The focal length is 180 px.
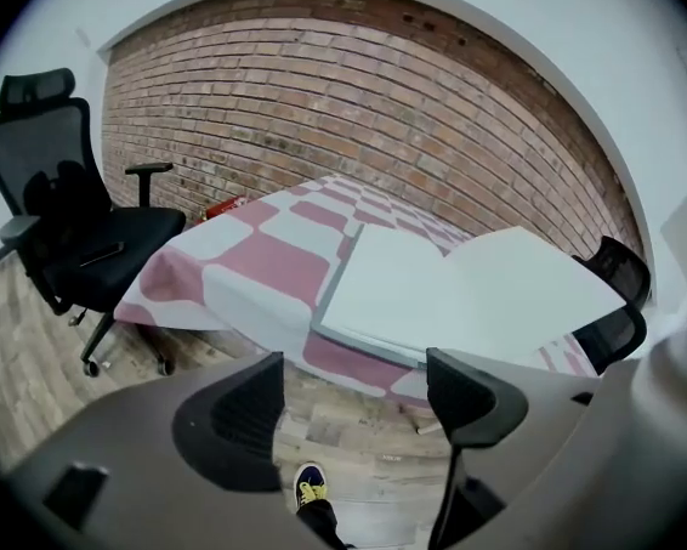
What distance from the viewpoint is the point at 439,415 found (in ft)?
0.224

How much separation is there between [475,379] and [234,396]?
8.1cm

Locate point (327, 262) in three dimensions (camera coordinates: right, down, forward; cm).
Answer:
(-1.6, -1.2, 17.7)

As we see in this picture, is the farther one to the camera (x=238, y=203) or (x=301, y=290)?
(x=238, y=203)

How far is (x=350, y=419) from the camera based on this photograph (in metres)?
0.535

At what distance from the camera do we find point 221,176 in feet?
2.242

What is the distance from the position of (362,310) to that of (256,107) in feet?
2.703

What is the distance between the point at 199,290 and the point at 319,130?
0.644 metres

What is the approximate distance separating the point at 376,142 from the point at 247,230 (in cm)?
56.3

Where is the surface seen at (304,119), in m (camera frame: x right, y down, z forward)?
(-0.148, -0.538, 0.514)

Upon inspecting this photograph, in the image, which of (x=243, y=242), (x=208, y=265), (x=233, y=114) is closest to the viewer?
(x=208, y=265)

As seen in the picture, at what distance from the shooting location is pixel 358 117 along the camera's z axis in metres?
0.481

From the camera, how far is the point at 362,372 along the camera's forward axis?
0.144 m

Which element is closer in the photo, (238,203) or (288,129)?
(288,129)

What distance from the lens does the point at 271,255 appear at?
0.519 ft

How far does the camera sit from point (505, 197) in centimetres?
50.3

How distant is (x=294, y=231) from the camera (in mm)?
202
